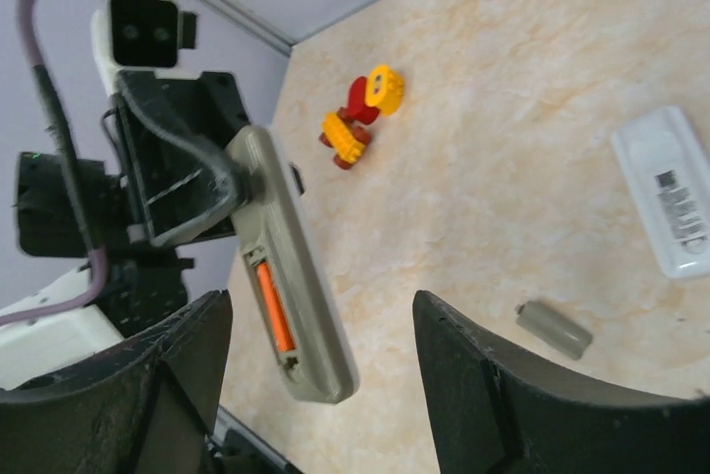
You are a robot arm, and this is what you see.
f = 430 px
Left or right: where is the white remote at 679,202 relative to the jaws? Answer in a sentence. Horizontally, the white remote at 679,202 is offset from the gripper to the right.
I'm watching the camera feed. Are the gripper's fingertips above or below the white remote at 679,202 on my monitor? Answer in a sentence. In the photo, the gripper's fingertips are below the white remote at 679,202.
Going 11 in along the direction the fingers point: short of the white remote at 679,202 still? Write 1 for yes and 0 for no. 0
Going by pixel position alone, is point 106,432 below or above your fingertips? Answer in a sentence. In the photo, point 106,432 is below the fingertips.
